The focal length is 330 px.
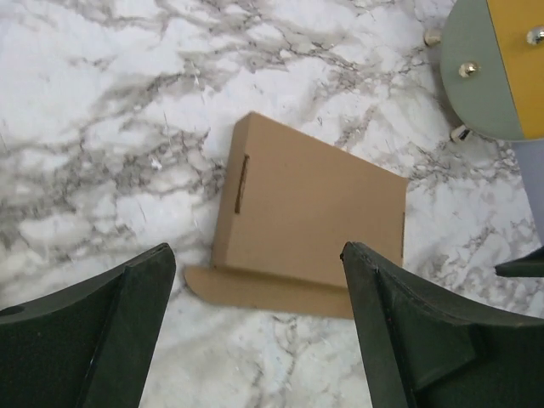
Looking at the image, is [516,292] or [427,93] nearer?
[427,93]

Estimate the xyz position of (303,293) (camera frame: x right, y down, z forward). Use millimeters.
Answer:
(27, 80, 315)

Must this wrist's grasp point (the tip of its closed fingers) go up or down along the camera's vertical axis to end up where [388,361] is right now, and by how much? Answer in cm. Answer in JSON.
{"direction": "down", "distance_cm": 2.6}

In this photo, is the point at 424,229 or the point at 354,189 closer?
the point at 354,189

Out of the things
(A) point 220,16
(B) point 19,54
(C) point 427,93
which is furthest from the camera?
(C) point 427,93

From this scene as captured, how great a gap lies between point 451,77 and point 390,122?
13.2 cm

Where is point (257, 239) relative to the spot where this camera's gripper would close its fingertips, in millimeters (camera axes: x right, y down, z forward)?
(-6, 6, 116)

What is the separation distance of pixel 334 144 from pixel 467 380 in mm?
328

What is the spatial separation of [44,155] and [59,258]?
0.07 m

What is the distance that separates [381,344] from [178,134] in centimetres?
23.3

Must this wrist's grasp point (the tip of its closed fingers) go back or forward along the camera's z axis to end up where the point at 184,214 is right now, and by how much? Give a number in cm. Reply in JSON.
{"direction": "forward", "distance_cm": 12.1}

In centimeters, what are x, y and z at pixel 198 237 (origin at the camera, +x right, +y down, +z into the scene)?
(-6.3, 2.4, 27.3)

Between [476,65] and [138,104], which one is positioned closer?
[138,104]

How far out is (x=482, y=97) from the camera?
44.1 cm

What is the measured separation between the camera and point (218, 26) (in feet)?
1.03

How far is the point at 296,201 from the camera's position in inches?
11.45

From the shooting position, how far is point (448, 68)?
468 mm

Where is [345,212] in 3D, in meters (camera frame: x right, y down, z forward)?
(0.067, 0.004, 0.319)

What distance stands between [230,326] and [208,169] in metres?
0.13

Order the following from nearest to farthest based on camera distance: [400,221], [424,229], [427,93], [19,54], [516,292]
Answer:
[19,54]
[400,221]
[424,229]
[427,93]
[516,292]

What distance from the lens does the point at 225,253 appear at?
0.25 meters

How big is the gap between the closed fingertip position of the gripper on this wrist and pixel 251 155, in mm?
139

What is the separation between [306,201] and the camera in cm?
29.7

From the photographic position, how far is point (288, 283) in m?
0.30

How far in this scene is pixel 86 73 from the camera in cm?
24.6

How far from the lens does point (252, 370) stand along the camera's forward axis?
0.28 metres

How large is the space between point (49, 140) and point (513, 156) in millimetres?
710
